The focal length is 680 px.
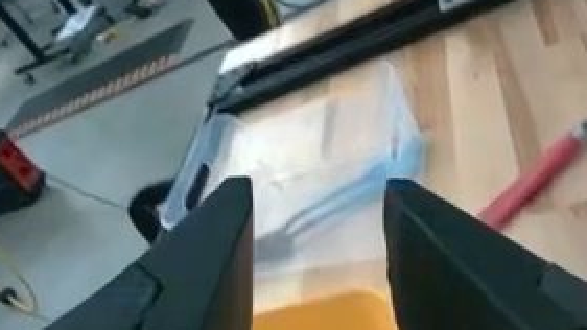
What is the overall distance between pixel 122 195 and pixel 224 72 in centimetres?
196.2

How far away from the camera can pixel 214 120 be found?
0.731 meters

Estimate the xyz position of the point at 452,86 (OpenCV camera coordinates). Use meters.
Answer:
(0.141, -0.071, 0.609)

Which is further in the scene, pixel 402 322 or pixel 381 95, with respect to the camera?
pixel 381 95

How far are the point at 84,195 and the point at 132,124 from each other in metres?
0.445

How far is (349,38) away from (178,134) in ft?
7.114

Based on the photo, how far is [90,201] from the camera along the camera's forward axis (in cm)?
283.7

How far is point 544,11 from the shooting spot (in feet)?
2.020

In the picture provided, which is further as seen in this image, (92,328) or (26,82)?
(26,82)

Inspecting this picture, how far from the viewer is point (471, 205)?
19.53 inches

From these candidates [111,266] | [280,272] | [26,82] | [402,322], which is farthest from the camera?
[26,82]

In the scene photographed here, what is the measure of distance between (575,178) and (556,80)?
0.367 feet

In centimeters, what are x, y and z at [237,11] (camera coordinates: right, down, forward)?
(-17.3, -46.5, 200.7)

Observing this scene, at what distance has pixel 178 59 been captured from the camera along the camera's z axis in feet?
11.389

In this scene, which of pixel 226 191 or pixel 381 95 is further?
pixel 381 95

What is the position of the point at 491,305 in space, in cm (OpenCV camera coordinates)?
(2.0, 1.4, 7.0)

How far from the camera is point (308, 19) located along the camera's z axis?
854 millimetres

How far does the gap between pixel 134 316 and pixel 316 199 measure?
0.534 metres

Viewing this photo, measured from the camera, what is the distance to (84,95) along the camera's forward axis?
3.855 m

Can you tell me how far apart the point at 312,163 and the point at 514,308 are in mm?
569

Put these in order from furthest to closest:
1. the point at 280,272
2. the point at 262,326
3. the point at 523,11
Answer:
the point at 523,11 → the point at 280,272 → the point at 262,326

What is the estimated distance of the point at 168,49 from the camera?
3672mm

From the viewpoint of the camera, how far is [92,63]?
418.6 cm
